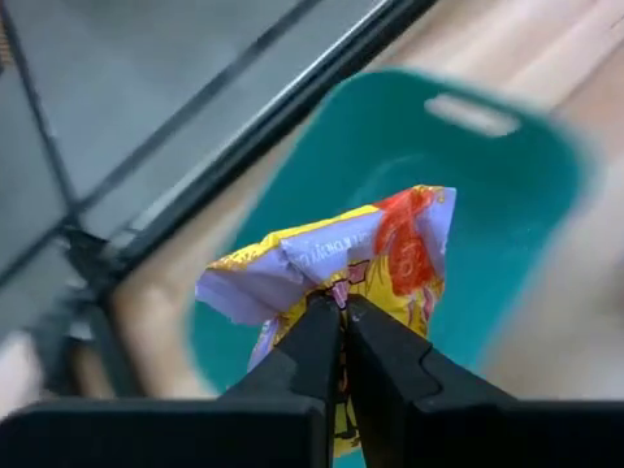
depth check: the crinkly yellow candy located at (x=337, y=260) vs the surface at (x=86, y=246), which is farther
Answer:
The surface at (x=86, y=246).
Would you say the surface at (x=277, y=380) is behind the surface at (x=68, y=74), depth-wise, from the camera's view?
Answer:
No.
Quick one: depth of the surface at (x=451, y=346) in inches? Round it. Spell it out.
Answer:
Ten inches.
hey which is further back, the surface at (x=473, y=388) or the surface at (x=456, y=152)
Answer:
The surface at (x=456, y=152).
Next, the distance between the surface at (x=68, y=74) and the crinkly yellow candy located at (x=337, y=260). [inches] Round it. Spell it out.
Answer:
Ninety-six inches.
Please tell me the depth of the surface at (x=363, y=159) as seen from the camera. [inches] Round it. Spell it out.
Answer:
Eleven inches.
